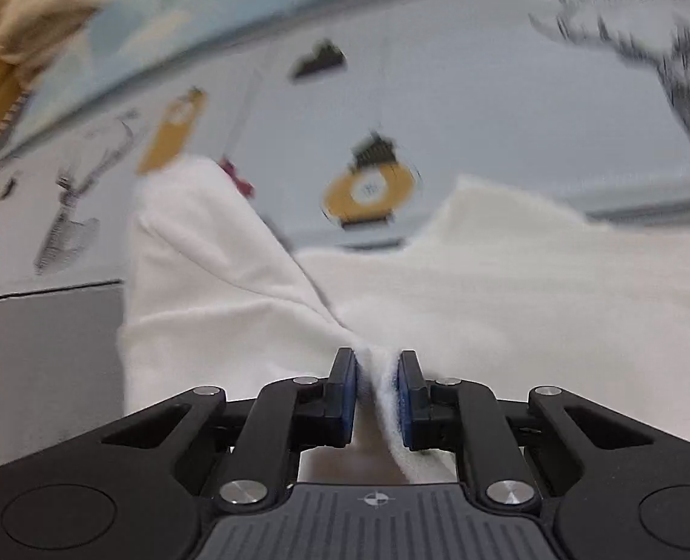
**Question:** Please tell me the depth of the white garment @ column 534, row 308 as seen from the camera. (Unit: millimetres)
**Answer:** 159mm

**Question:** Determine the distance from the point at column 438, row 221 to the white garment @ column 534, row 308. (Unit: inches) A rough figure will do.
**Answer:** 3in

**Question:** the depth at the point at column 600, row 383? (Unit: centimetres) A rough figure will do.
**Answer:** 13cm

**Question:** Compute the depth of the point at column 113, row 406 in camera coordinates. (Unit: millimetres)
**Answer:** 271mm

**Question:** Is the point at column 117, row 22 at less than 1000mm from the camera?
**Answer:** yep

